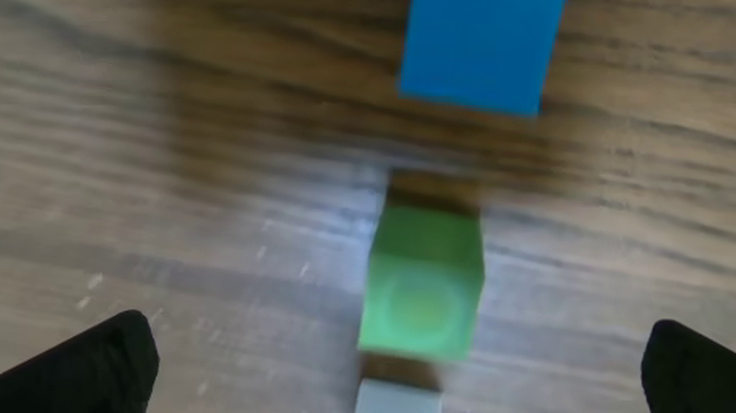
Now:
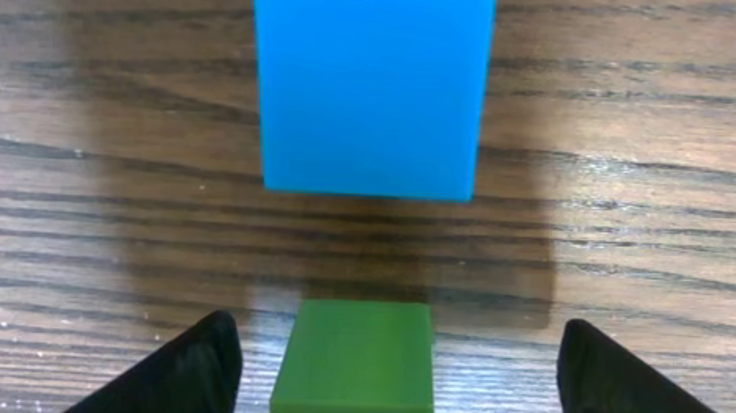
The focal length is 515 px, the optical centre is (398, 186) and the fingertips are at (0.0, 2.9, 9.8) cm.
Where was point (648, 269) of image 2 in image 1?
[652, 209]
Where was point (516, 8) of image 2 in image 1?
out of view
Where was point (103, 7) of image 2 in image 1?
out of view
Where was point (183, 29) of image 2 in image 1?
out of view
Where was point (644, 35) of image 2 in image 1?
[665, 25]
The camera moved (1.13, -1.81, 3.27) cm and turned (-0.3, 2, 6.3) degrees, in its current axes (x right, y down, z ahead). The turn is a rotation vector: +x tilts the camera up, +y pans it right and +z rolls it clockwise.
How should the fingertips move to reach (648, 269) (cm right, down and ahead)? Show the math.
Match in image 1: (652, 209)
Lens distortion: small
Without the rotation = (652, 209) rotated by (0.3, -2, -6.3) degrees = (631, 179)
Disparity in y = 179 - 269 = -90 px
Pixels from centre = 179 - 186 = -7 px
Depth = (focal length * move down - pixels from centre * move ahead) / disparity = (515 * (-1.81) - (-7) * 3.27) / (-90) = (-932.15 - (-22.89)) / (-90) = -909.26 / (-90) = 10.1 cm
Right of the camera = (x - centre x) * depth / focal length = (648 - 398) * 10.1 / 515 = 4.9 cm
Down from the camera = (y - centre y) * depth / focal length = (269 - 186) * 10.1 / 515 = 1.6 cm
From the fingertips = (right, down, depth) - fingertips = (4.9, 1.6, 10.1) - (0.0, 2.9, 9.8) = (4.9, -1.3, 0.3) cm
Would closing now pinch that exact spot? maybe
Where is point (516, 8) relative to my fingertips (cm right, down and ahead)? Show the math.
Match in image 1: out of view, so can't triangulate
Estimated depth ~ 8.0 cm
Right of the camera = (x - centre x) * depth / focal length = (516 - 398) * 8.0 / 515 = 1.8 cm
Down from the camera = (y - centre y) * depth / focal length = (8 - 186) * 8.0 / 515 = -2.8 cm
From the fingertips = (right, down, depth) - fingertips = (1.8, -2.8, 8.0) - (0.0, 2.9, 9.8) = (1.8, -5.7, -1.8) cm
Would closing now pinch that exact spot? no
